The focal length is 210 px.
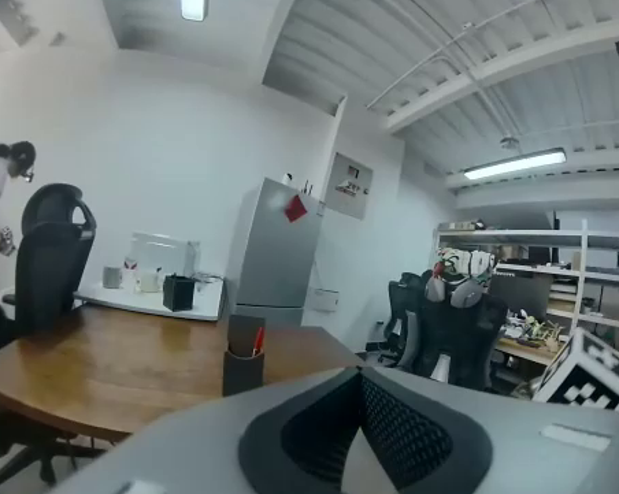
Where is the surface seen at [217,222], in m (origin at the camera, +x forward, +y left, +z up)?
(1.851, 0.821, 0.223)

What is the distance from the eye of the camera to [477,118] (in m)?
1.674

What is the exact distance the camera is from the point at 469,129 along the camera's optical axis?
6.186 feet

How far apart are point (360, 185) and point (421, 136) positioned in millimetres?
1259

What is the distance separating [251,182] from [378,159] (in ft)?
4.644

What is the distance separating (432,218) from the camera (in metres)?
2.895

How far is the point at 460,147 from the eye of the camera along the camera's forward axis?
2242mm

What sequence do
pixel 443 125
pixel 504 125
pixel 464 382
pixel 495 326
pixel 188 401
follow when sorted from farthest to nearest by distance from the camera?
1. pixel 443 125
2. pixel 504 125
3. pixel 464 382
4. pixel 495 326
5. pixel 188 401

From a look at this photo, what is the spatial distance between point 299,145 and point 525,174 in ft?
10.753

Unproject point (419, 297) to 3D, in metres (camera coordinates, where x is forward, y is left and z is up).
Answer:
(1.059, -0.632, -0.292)

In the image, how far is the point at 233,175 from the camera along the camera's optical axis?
1899 mm

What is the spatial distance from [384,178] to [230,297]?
2.005 meters

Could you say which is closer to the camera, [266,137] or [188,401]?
[188,401]

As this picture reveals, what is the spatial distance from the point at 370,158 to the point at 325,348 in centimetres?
213.6

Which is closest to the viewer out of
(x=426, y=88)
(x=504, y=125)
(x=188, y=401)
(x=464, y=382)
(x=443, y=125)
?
(x=188, y=401)

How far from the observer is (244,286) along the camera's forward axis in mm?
1347

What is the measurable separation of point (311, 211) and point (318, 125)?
1.252 metres

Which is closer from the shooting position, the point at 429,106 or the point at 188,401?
the point at 188,401

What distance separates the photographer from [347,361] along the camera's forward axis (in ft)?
1.977

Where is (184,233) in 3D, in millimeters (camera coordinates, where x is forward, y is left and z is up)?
(1746, 1081, 131)

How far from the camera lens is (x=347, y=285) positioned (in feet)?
6.978

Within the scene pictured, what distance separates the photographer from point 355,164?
213.1 cm

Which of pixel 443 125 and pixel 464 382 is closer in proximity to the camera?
pixel 464 382
